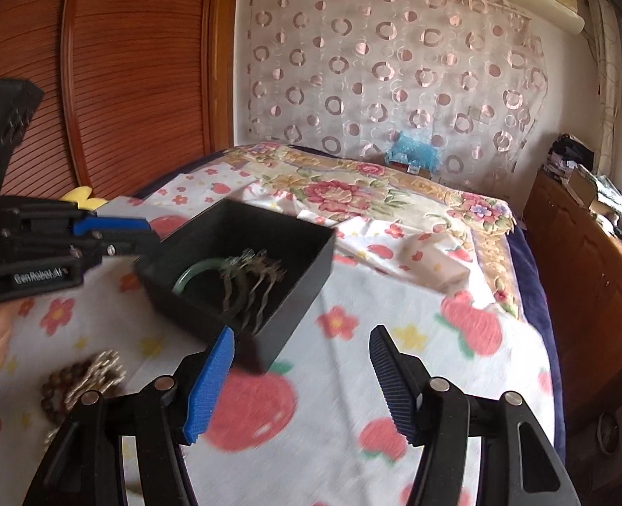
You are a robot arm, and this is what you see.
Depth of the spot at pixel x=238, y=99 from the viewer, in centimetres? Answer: 198.4 cm
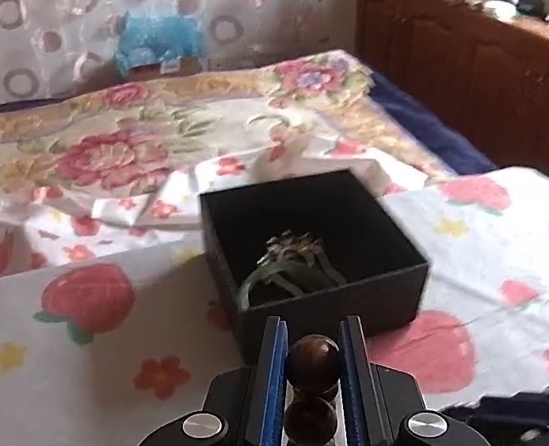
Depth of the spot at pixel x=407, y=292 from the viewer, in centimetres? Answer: 31.0 cm
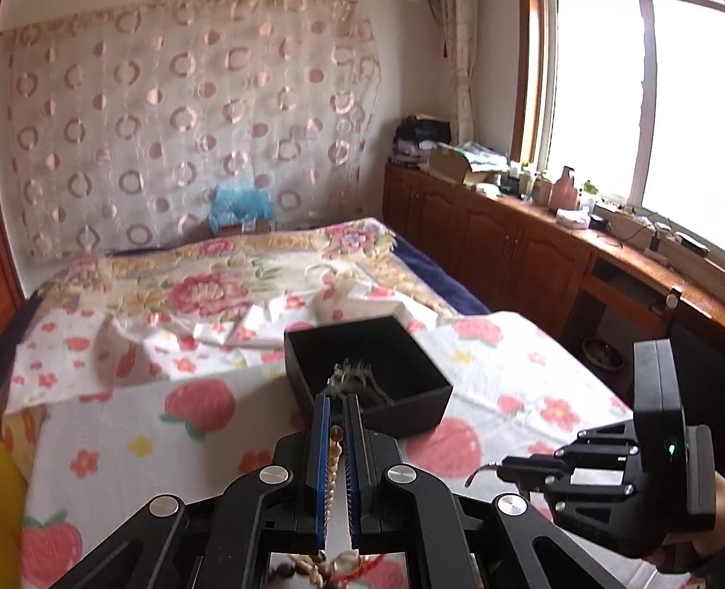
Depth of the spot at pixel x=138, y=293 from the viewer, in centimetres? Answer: 100.8 cm
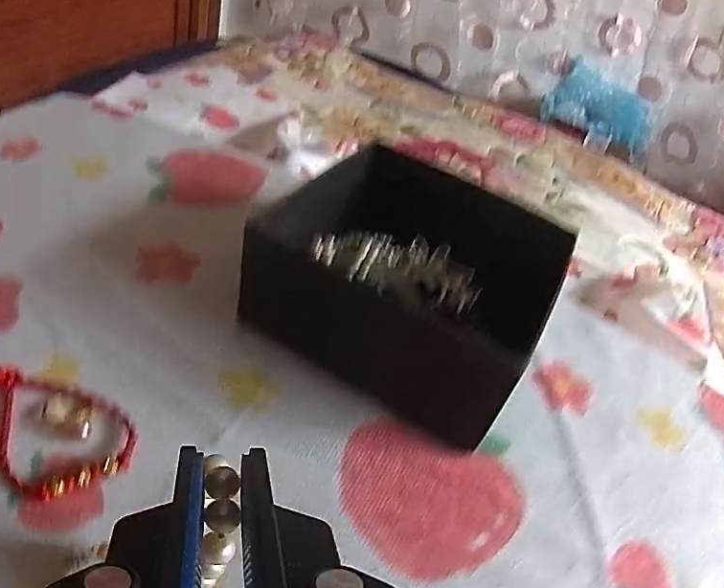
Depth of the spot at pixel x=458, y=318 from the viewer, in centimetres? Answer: 30.7 cm
